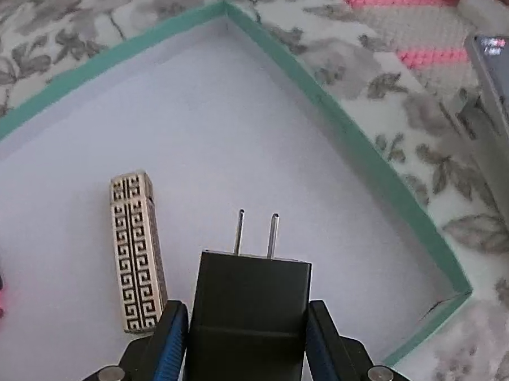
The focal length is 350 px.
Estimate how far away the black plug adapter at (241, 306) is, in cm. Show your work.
Physical size ≈ 3.7 cm
Opposite edges: (194, 301), (306, 313)
Apparent size = √((306 - 194)² + (313 - 301)²) = 113 px
Distance = focal length · physical size / apparent size = 350 · 3.7 / 113 = 11.5 cm
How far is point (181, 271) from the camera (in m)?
0.171
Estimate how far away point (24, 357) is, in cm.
16.0
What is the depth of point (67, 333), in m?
0.163
